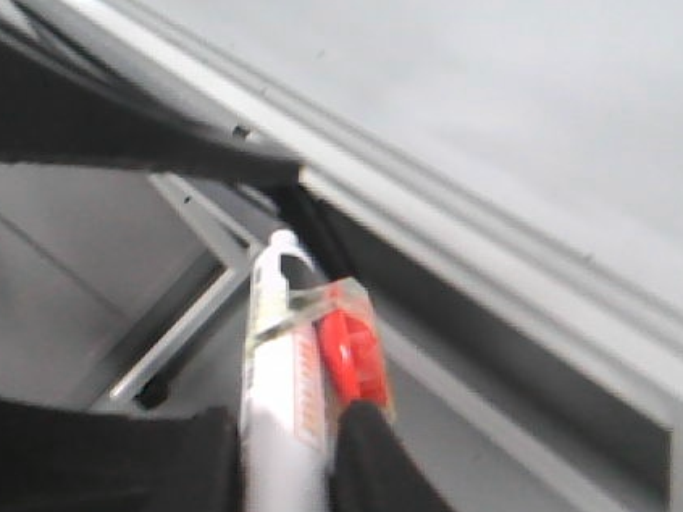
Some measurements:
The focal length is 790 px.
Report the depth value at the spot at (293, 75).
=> around 33.2 cm
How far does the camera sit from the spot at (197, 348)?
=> around 138.8 cm
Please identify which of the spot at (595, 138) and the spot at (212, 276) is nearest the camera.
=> the spot at (595, 138)
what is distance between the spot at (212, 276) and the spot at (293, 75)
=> around 106.0 cm
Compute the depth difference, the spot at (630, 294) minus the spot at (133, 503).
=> around 8.5 cm
